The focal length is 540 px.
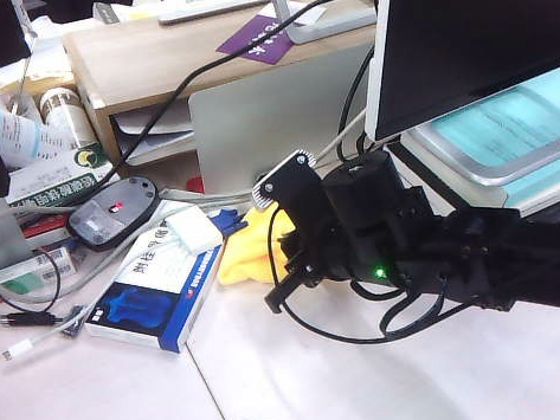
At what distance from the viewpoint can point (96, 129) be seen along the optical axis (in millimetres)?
676

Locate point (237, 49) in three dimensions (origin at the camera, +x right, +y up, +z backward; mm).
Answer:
(-56, 212, -716)

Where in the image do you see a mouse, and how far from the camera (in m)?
[115,211], 0.624 m

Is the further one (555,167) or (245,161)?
(245,161)

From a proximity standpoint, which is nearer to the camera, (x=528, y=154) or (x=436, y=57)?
(x=436, y=57)

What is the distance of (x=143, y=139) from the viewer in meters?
0.659

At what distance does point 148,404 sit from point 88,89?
368mm

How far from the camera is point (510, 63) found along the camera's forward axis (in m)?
0.522

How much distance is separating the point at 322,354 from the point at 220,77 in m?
0.349

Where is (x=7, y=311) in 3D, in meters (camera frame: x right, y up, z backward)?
(-0.283, -0.106, -0.578)

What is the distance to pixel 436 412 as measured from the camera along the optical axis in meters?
0.480

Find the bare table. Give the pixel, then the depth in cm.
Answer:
[454,406], 48.3 cm

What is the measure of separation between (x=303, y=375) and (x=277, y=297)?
0.080 m

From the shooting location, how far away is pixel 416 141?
0.651m

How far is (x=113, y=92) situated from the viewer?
0.642 m

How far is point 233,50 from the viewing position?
0.717 m

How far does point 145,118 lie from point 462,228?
40.5cm

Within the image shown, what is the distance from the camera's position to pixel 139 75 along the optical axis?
0.670 meters

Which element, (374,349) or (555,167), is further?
(555,167)

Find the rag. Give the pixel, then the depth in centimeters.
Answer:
(236, 260), 59.1 centimeters
